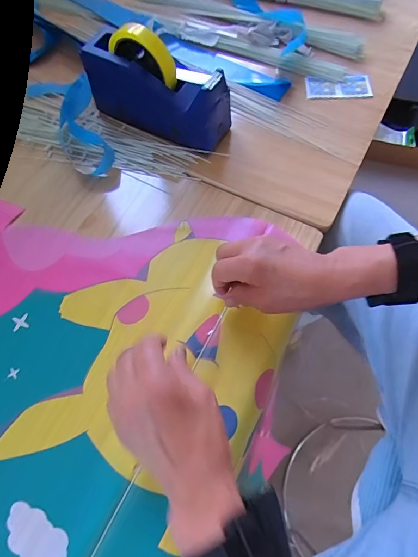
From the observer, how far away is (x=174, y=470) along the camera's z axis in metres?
0.252

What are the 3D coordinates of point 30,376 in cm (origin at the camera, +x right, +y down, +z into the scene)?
(-20.1, 11.1, 40.0)

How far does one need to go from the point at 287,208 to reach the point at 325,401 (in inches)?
22.56

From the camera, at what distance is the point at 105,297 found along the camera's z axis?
0.429 metres

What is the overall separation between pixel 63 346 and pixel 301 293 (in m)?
0.277

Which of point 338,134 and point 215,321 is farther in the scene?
point 338,134

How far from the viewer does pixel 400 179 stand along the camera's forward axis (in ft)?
3.640

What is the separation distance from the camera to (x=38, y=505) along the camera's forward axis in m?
0.349

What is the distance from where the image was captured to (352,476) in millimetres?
784

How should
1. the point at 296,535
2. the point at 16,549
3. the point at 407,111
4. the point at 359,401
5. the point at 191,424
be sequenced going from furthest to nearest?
the point at 407,111, the point at 359,401, the point at 296,535, the point at 16,549, the point at 191,424

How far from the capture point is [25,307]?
43.2cm

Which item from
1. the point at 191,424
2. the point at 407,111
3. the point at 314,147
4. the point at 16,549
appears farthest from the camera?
the point at 407,111

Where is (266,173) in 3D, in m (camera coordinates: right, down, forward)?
(0.081, -0.146, 0.492)

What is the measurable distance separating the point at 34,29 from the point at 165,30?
0.220 metres

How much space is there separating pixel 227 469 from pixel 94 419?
0.182m

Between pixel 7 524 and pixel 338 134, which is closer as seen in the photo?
pixel 7 524

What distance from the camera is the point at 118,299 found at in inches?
16.86

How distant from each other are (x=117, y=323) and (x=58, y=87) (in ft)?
1.331

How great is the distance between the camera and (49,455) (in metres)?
0.365

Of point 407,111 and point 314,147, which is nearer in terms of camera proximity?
point 314,147

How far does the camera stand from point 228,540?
225 millimetres

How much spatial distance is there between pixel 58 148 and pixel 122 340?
1.037 feet

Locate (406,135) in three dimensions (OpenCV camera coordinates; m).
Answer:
(0.630, -0.458, 1.130)
